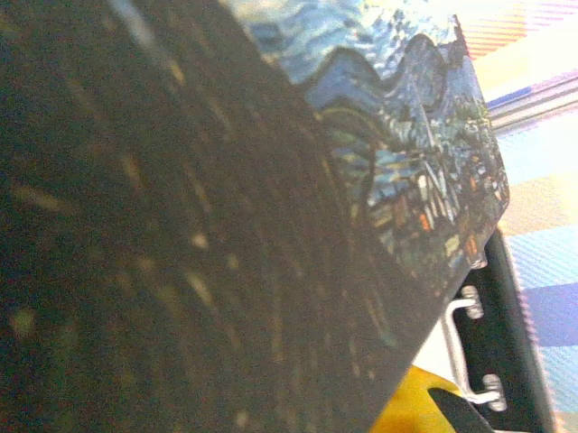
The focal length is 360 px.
In this photo, does the surface at (522, 161) lie less than 310 mm from the point the shot was taken from?
[a] No [b] Yes
[a]
ok so the surface at (542, 275) and the surface at (136, 258), which one is further away from the camera in this shot
[a] the surface at (136, 258) [b] the surface at (542, 275)
[b]
I want to know how far the surface at (527, 137) is from the camera.
[a] 282 mm [b] 130 mm [c] 610 mm
[c]
Tell me how far into the scene the surface at (519, 419) sits, measured from the camera.
[a] 359 mm [b] 198 mm
[a]
How far into the scene is the surface at (529, 51), counting from the camera?
[a] 781 mm [b] 499 mm
[b]
